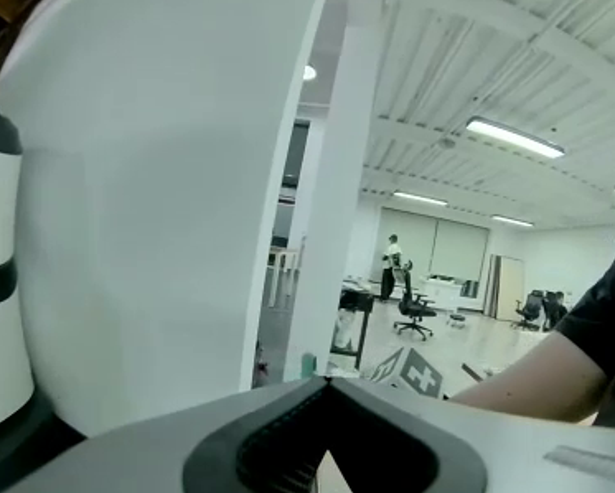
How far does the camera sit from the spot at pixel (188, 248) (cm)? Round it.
About 50 cm from the camera.
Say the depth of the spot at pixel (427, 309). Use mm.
Around 3475 mm.
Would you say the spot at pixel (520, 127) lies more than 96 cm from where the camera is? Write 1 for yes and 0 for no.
1
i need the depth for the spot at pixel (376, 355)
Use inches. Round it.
105 in, roughly.
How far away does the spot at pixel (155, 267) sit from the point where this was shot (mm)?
I'd estimate 513 mm.
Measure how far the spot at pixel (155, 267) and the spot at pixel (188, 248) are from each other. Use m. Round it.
I'd say 0.10 m.
